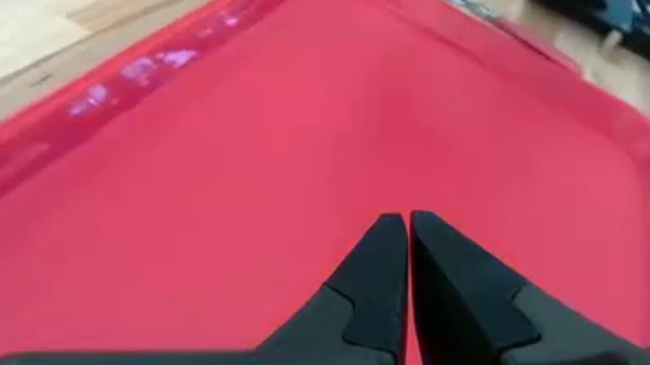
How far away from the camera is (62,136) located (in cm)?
28.1

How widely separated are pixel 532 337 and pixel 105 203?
0.24m

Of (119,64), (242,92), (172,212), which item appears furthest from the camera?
(242,92)

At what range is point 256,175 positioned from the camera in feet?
1.02

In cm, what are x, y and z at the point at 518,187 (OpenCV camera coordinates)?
(12.9, 0.3, 37.5)

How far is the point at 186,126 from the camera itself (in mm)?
320

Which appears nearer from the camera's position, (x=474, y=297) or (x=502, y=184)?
(x=474, y=297)

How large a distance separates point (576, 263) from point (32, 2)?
1.205ft

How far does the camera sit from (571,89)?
0.46 metres

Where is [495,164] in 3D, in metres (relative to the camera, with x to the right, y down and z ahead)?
(0.116, -0.012, 0.385)

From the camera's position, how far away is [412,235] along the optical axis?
0.10m

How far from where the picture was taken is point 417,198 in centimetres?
33.9

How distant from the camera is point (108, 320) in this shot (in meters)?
0.24

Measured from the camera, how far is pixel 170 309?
0.817ft

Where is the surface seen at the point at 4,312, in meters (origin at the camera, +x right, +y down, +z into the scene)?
(-0.122, 0.049, 0.228)

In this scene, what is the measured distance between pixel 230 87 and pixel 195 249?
0.12 m

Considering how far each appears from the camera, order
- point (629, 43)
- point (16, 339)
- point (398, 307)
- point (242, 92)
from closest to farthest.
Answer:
1. point (398, 307)
2. point (16, 339)
3. point (242, 92)
4. point (629, 43)

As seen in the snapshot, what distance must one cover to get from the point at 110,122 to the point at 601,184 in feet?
1.09

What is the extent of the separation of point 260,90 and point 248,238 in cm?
11.4

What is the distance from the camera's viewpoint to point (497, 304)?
69 millimetres

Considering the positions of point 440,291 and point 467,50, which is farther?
point 467,50

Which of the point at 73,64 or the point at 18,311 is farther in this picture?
the point at 73,64
